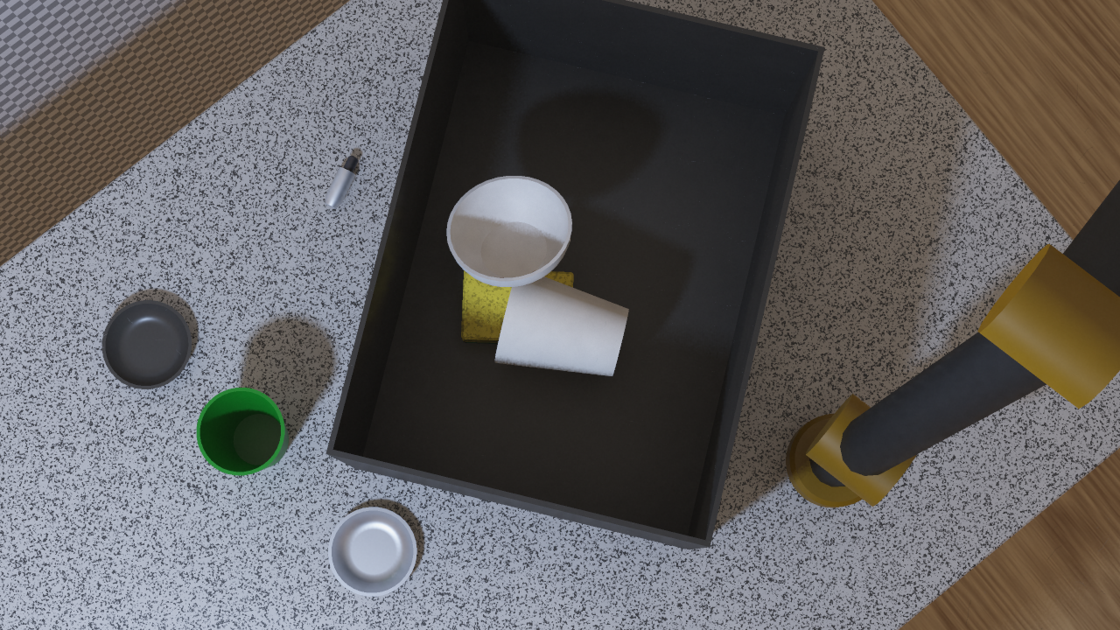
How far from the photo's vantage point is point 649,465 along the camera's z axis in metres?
1.681

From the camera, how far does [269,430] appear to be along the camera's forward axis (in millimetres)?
1682

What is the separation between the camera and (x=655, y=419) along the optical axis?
168.6 centimetres

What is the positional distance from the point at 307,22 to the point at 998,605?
118.9 centimetres

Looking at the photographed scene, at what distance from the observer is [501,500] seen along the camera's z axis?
1.577m

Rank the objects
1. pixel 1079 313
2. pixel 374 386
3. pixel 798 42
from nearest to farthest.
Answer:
pixel 1079 313, pixel 798 42, pixel 374 386

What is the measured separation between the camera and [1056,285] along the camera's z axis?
1005mm

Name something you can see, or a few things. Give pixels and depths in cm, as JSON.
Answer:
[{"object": "cup", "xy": [241, 431], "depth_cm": 168.2}]

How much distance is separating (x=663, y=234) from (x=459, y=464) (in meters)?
0.271

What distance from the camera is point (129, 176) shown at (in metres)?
1.715

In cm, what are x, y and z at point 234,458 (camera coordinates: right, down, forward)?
(-28.0, 12.3, 165.9)

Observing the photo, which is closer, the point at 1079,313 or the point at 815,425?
the point at 1079,313

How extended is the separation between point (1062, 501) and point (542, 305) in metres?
1.238

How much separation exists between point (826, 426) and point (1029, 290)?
0.531 metres

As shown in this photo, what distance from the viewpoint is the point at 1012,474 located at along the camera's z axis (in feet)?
5.526

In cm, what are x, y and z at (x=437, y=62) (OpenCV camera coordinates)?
(-9.8, -20.2, 153.9)

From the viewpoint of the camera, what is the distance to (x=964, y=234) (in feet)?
5.617

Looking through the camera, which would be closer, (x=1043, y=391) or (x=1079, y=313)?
(x=1079, y=313)
